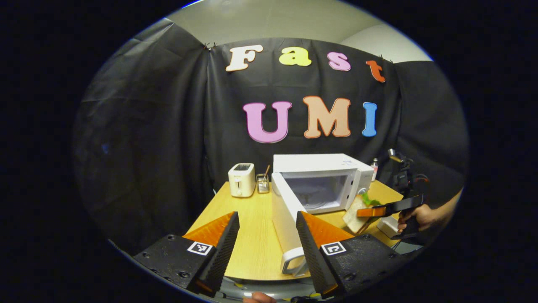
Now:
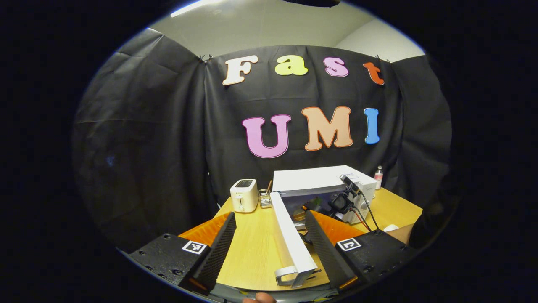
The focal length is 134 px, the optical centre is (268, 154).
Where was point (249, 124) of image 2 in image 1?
[250, 109]
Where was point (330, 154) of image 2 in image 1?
[328, 143]
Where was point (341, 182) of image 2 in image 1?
[340, 167]
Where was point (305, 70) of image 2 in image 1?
[308, 61]
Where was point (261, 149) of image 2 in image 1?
[261, 133]
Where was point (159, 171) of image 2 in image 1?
[157, 152]
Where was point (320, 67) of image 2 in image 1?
[323, 60]
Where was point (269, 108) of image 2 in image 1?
[271, 95]
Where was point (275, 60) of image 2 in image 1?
[280, 50]
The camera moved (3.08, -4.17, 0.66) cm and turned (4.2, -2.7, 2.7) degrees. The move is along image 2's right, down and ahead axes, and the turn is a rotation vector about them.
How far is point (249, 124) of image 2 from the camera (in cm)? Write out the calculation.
Match in image 1: (250, 109)
Lens distortion: too large to triangulate
Depth by eye ≈ 82.0 cm
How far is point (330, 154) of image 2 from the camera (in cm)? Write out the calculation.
Match in image 1: (328, 143)
Lens distortion: small
With the camera's turn undone = (328, 143) rotated by (-4.2, 2.7, -2.7) degrees = (335, 150)
Disparity in x = 335 − 330 = 5 px, too small to triangulate
Depth by eye ≈ 79.6 cm
